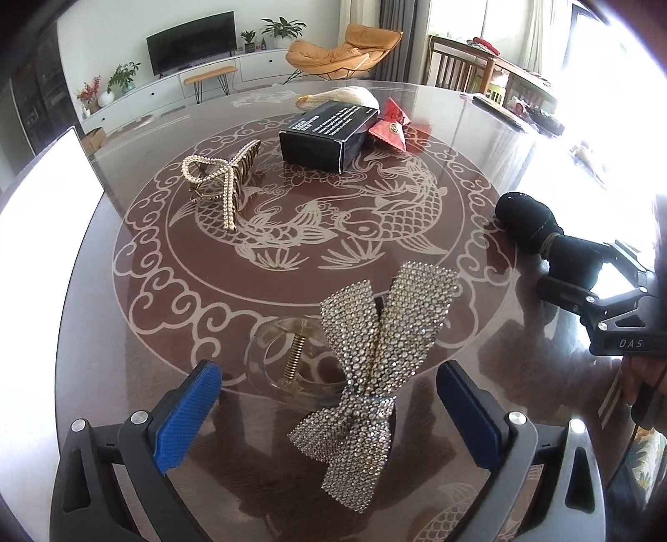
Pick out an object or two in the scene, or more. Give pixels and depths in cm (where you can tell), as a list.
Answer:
- red bow-shaped packet (393, 125): 21.9 cm
- round dark table (125, 317): 13.0 cm
- white board (46, 183)
- rhinestone bow hair clip (374, 371): 7.9 cm
- black box (325, 132): 18.0 cm
- whitish pouch (346, 99): 23.1 cm

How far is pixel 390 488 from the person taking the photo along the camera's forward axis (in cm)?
9.0

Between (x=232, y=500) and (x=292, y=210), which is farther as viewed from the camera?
(x=292, y=210)

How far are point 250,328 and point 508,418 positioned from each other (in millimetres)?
124

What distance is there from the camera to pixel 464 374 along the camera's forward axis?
0.092 metres

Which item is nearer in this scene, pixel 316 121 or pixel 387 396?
pixel 387 396

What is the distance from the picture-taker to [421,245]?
0.164 metres

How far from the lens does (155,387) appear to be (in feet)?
0.361

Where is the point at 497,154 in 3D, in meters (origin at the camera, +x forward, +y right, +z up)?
(0.263, 0.238, 0.187)

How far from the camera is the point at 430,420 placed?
107 mm

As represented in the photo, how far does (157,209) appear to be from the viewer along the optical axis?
0.182 meters

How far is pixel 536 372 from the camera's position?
0.382ft

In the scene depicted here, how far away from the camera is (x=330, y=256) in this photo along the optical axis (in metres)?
0.157

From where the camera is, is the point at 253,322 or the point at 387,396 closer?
the point at 387,396

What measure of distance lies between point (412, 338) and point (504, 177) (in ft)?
0.915

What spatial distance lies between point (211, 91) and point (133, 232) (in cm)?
262.7

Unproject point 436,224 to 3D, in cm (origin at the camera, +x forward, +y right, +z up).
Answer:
(17.6, 8.2, 4.9)

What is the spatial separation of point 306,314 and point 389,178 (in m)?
0.145
